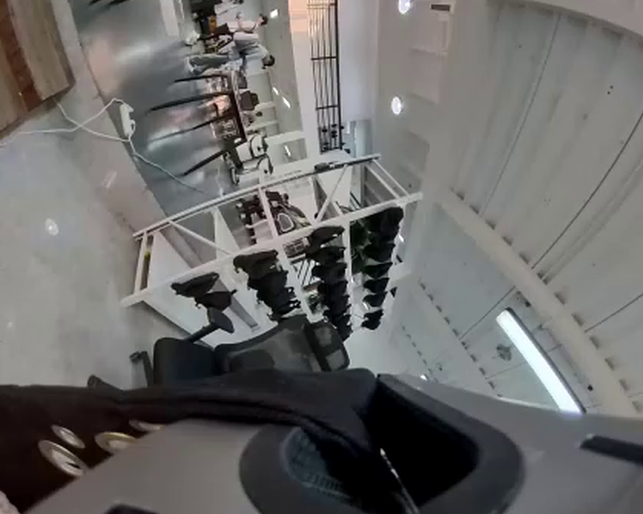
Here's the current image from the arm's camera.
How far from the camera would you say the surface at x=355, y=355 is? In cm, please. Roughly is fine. Close to 578 cm.
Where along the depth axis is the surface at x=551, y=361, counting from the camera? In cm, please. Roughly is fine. Depth: 125 cm.
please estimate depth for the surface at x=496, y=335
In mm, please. The depth is 2328 mm.
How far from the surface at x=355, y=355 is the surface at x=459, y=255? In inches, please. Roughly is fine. Just about 166 in.
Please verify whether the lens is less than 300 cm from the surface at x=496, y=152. yes
